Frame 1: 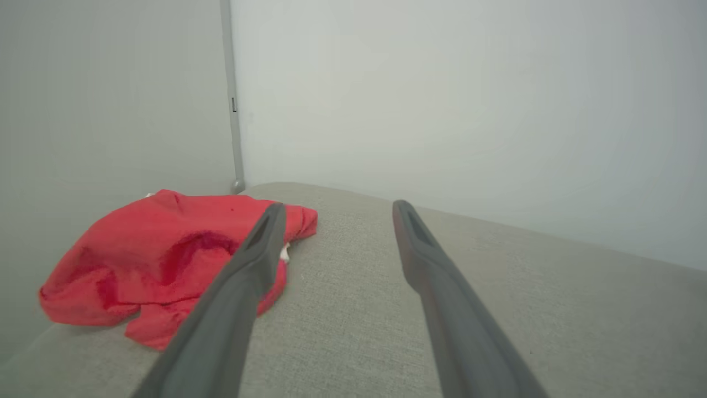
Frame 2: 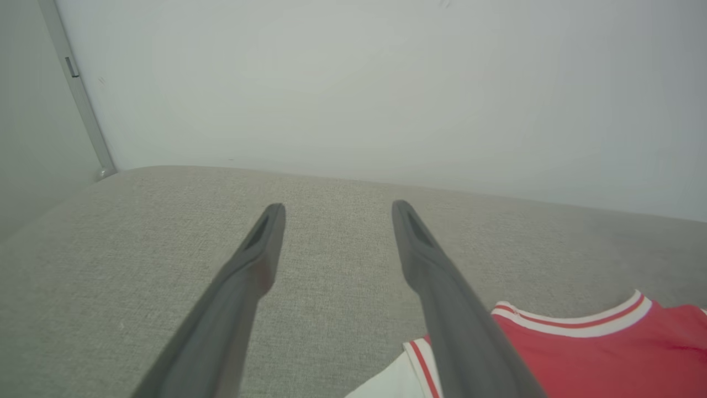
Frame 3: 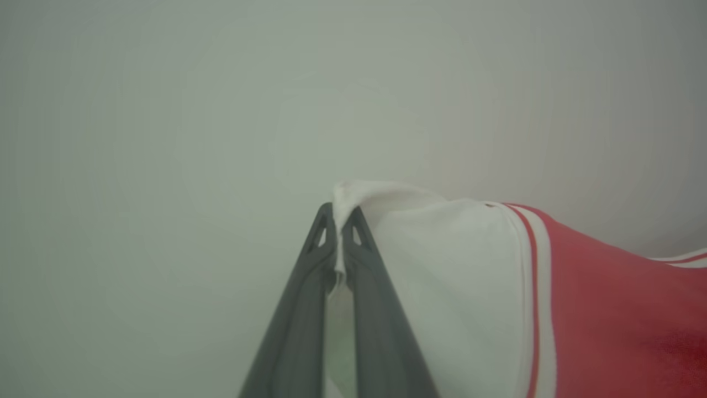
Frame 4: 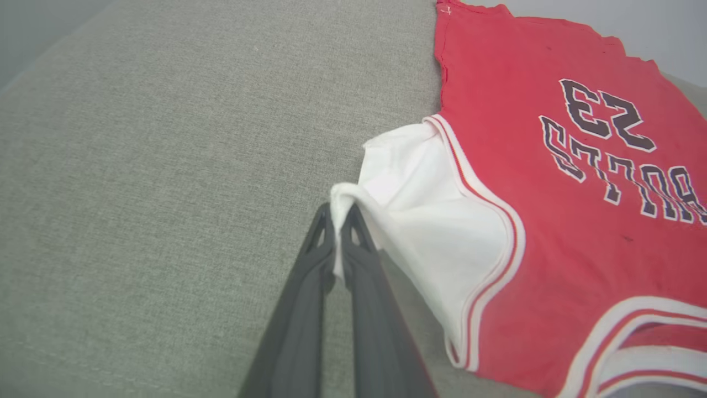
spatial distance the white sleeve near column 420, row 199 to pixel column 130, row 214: 17.3 cm
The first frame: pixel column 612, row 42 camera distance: 46.5 cm
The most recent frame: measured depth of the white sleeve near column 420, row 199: 15.5 cm
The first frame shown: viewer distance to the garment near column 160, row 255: 22.9 cm
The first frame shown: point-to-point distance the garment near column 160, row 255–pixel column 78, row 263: 7.4 cm
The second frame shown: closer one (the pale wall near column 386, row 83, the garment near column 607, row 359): the garment
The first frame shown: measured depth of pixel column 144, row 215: 24.5 cm
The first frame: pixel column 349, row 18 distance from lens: 56.7 cm
